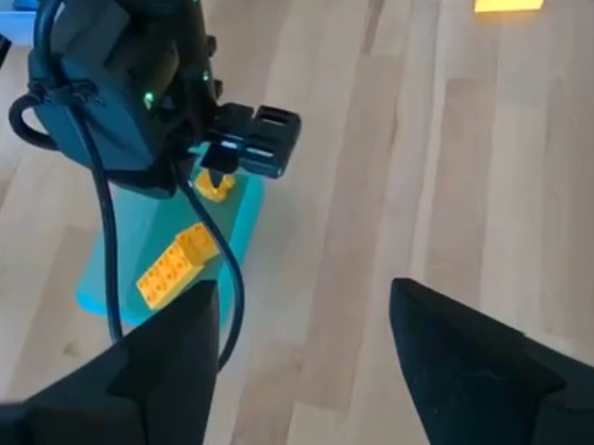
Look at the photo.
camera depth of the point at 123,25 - 228 millimetres
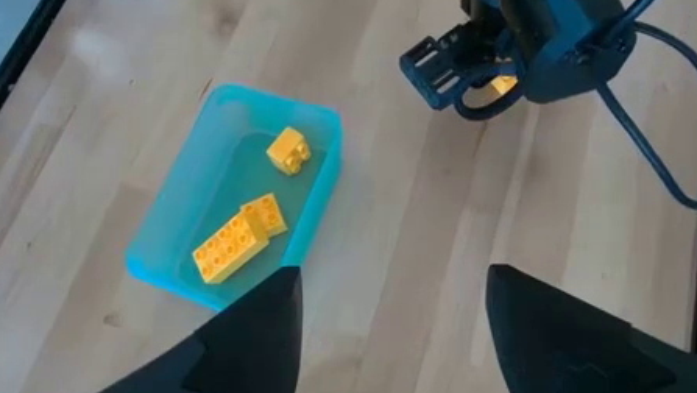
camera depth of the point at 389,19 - 545 millimetres
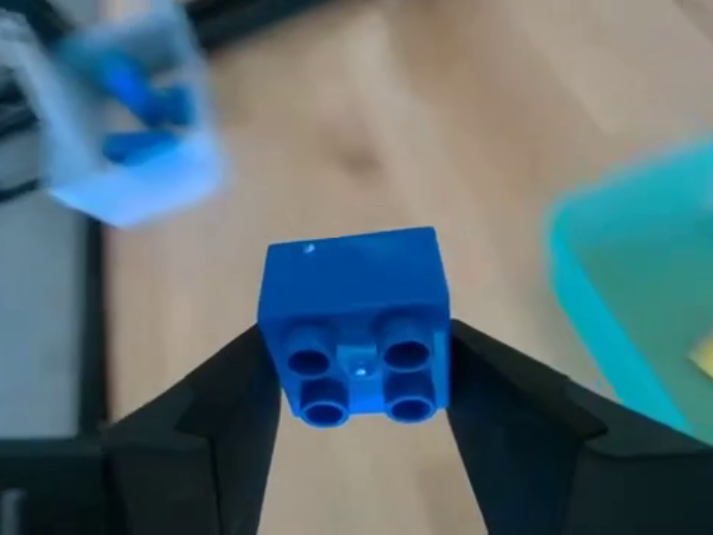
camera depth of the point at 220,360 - 83 millimetres
